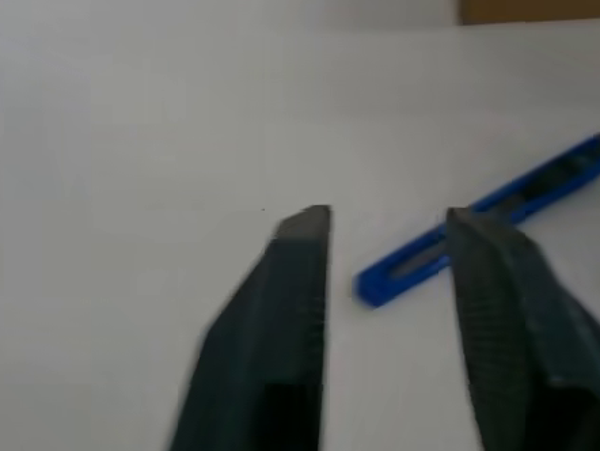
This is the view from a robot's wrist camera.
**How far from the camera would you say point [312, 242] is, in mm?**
78 mm or so.

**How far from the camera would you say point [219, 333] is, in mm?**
68 mm or so.

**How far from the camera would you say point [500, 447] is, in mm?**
67 mm or so.

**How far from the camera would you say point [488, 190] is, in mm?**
225 mm or so.

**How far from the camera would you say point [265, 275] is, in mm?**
73 mm or so.

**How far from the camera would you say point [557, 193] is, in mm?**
212 mm or so.

